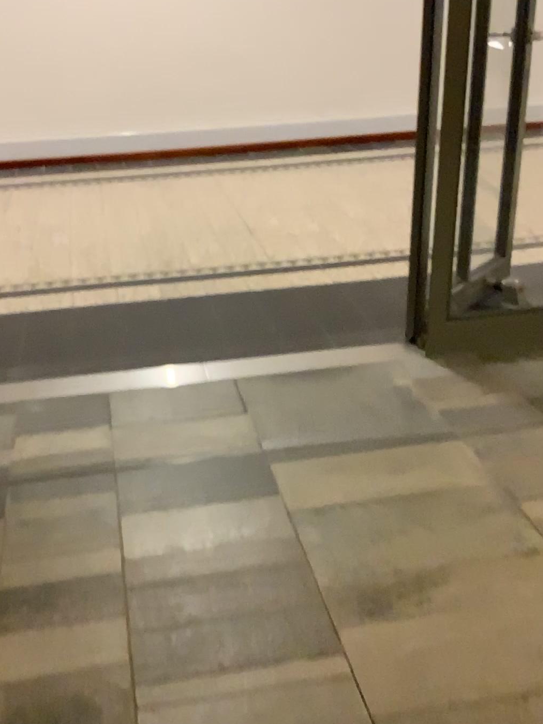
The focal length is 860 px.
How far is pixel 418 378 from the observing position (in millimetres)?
3056

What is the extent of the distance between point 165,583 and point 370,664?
531 millimetres

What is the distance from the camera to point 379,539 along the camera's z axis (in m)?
2.24

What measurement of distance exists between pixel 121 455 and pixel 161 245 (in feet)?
6.86

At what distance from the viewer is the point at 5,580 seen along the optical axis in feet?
6.87

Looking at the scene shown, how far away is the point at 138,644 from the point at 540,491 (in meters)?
1.19

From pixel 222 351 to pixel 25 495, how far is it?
1.12 m

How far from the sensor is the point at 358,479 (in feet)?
8.19

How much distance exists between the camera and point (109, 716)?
5.62 ft

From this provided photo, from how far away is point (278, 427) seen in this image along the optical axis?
2.79 m

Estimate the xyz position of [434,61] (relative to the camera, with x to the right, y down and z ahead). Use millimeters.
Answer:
(543, -999, 2880)

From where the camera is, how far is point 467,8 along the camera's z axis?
2811mm

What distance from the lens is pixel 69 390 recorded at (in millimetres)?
3039

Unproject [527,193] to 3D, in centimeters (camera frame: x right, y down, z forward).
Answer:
(140, -92, 477)

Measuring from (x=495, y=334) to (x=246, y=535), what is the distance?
1.45m

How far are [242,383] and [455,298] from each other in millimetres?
985

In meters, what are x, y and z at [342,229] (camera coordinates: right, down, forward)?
(0.39, -0.72, 4.71)

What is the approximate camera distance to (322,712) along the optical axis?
5.66 feet
